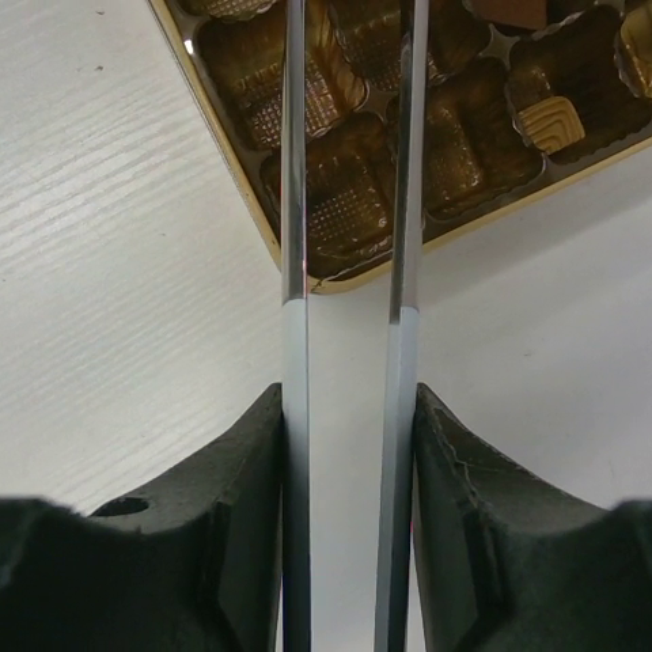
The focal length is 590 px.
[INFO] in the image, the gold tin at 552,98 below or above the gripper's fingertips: Above.
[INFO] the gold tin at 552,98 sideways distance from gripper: Right 2.8 inches.
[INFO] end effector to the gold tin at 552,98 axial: 4.3 inches.
